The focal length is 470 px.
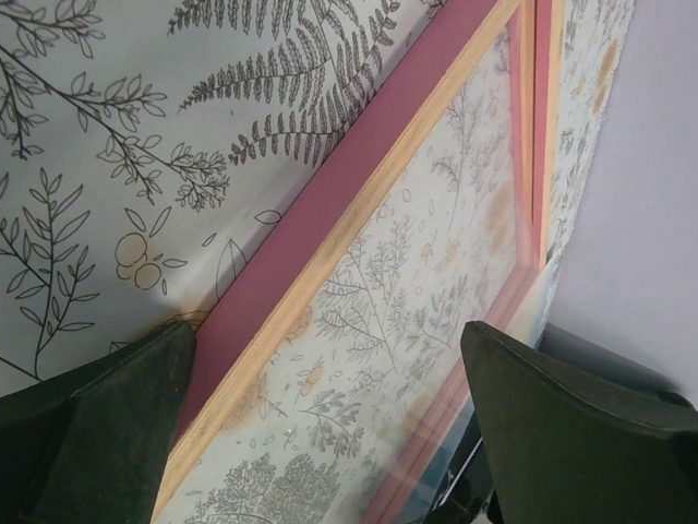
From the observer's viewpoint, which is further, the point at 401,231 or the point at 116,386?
the point at 401,231

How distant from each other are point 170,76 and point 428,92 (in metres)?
0.094

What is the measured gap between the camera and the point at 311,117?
156 mm

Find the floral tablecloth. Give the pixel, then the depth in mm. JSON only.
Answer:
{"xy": [35, 164], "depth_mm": 96}

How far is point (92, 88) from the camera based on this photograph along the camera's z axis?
99mm

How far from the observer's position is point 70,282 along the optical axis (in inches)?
4.44

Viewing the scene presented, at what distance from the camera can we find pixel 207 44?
0.383 feet

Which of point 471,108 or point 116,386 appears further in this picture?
point 471,108

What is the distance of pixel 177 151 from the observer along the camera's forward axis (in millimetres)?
122

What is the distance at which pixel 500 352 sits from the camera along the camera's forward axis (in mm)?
117

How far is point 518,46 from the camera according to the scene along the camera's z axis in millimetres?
249

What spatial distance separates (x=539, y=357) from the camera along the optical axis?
0.354 feet

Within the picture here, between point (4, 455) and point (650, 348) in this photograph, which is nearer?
point (4, 455)

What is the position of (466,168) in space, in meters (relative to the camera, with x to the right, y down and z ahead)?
(0.067, -0.054, 0.273)

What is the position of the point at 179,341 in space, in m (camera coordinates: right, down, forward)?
(-0.049, 0.023, 0.134)

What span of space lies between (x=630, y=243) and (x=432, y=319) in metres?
0.399

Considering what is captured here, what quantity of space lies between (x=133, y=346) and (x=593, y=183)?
58.5 cm

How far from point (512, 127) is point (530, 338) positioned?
0.502 metres
